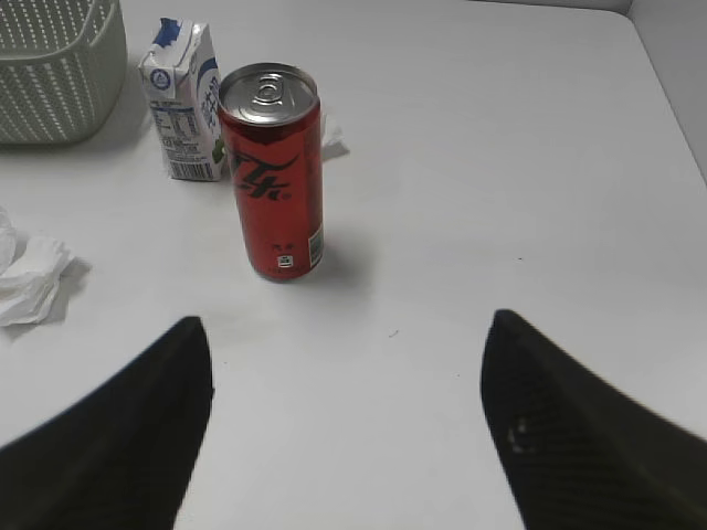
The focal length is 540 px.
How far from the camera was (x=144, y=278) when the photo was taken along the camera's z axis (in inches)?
15.23

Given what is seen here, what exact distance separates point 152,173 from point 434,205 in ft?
0.766

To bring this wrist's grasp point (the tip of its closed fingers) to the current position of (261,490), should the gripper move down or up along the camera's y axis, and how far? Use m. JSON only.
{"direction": "down", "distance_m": 0.111}

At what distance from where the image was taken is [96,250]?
0.401 meters

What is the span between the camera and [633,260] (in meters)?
0.412

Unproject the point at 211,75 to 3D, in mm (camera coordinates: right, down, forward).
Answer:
(-111, -130, 419)

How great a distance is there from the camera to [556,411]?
8.6 cm

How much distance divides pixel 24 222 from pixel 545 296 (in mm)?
390

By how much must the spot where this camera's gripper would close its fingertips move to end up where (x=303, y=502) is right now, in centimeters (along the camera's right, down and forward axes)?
(-2.8, 11.6, 17.9)

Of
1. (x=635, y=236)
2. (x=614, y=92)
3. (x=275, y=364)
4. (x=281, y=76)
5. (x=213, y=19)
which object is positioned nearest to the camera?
(x=281, y=76)

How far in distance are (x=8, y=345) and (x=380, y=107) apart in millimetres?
354

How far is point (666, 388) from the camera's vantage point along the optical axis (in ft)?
1.144

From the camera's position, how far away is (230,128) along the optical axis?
0.285 meters

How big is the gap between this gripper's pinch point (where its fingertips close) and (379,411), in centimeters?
22.6

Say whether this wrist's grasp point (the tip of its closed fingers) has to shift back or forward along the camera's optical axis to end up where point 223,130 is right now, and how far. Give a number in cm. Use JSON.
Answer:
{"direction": "forward", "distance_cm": 17.3}

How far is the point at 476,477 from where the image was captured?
0.311 meters

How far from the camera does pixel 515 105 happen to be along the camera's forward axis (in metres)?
0.522

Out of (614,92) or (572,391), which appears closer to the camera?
(572,391)

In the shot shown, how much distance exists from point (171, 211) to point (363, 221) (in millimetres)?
151

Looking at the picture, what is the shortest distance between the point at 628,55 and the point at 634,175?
0.185 metres

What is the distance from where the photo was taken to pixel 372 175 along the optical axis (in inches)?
18.03

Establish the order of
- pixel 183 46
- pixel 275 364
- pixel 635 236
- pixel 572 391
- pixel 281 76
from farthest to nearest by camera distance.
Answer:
pixel 635 236 > pixel 183 46 > pixel 275 364 > pixel 281 76 > pixel 572 391

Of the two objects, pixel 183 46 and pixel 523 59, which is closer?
pixel 183 46

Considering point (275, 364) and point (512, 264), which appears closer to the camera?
point (275, 364)

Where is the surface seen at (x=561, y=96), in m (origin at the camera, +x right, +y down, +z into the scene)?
(0.201, -0.145, 0.532)

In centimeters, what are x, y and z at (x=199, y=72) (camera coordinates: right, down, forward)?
(-11.2, -12.4, 39.1)

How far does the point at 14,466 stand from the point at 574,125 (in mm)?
521
